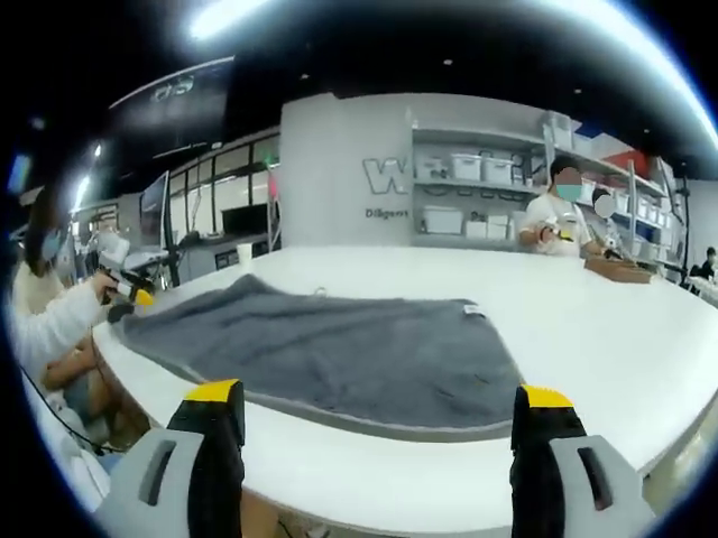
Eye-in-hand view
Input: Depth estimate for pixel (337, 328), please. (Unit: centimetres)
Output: 37.5 centimetres
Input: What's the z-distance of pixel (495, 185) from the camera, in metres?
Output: 2.082 metres
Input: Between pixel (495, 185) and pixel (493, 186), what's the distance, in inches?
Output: 1.1 inches
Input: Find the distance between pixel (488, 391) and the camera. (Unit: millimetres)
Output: 216 millimetres
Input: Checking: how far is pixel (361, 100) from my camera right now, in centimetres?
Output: 257.3 centimetres
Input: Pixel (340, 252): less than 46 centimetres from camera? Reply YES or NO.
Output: NO
